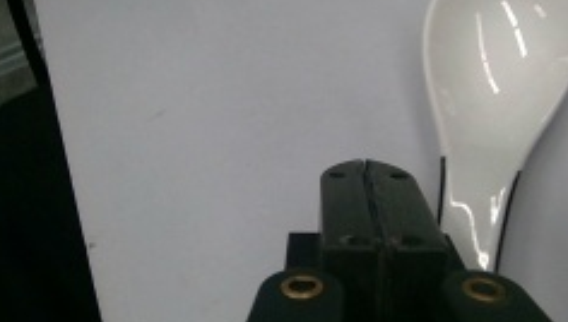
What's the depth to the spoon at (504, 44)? 14.0 cm.
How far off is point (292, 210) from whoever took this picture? 14.2 cm.
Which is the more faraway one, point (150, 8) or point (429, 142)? Point (150, 8).
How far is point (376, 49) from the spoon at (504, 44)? 4.0 cm.
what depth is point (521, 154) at 13.1 cm.
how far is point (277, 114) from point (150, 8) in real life 7.6 cm.
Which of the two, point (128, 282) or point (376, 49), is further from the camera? Point (376, 49).
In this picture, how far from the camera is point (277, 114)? 16.1 cm.
